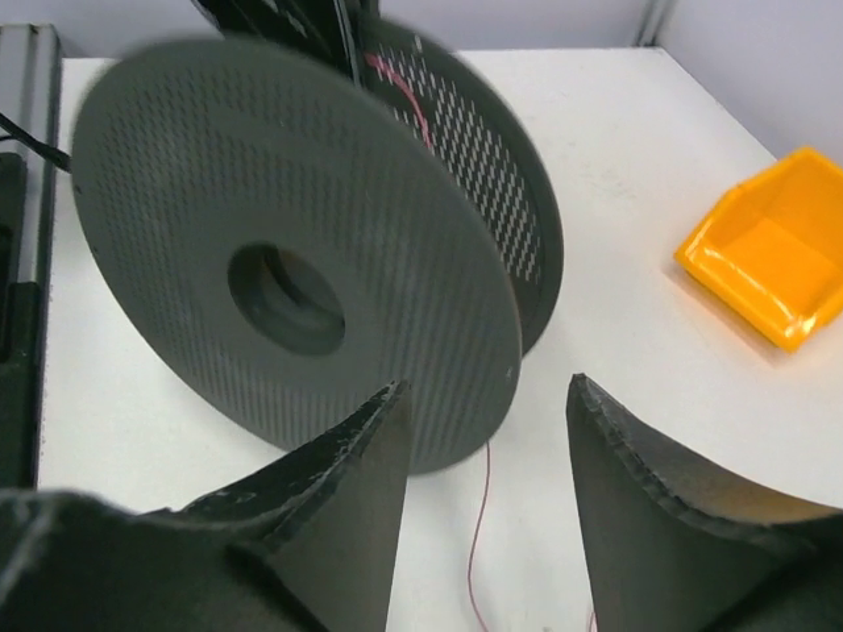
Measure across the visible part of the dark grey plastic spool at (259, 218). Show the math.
Actual span ≈ 19.4 cm
Edges: (109, 69), (484, 443)
Span in the image = sqrt((484 - 109)^2 + (443 - 69)^2) = 530 px
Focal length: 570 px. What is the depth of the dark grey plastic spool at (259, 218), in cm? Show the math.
Distance = focal length * actual span / span in the image = 570 * 19.4 / 530 = 20.9 cm
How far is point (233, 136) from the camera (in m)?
0.193
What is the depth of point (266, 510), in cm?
6.7
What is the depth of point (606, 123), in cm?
62.8
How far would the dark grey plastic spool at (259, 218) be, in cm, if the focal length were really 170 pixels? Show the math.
Distance = focal length * actual span / span in the image = 170 * 19.4 / 530 = 6.2 cm
